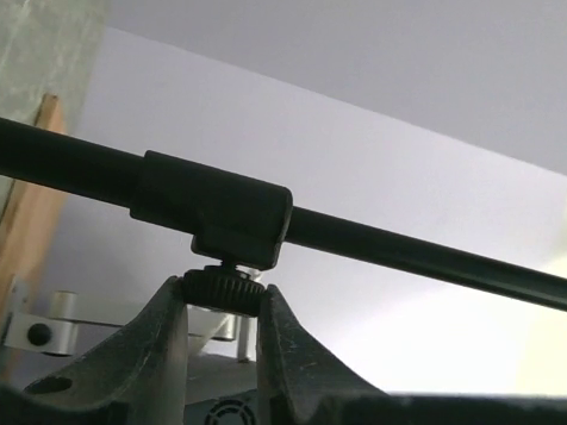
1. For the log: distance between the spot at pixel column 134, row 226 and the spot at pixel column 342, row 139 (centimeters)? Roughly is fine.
37 cm.
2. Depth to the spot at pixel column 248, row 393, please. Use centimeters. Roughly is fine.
37 cm.
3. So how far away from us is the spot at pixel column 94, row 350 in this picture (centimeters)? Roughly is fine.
9 cm.
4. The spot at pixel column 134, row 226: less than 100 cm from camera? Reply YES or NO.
YES.
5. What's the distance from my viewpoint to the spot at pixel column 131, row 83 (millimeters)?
780 mm.
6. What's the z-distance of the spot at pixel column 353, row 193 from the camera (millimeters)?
881 mm.
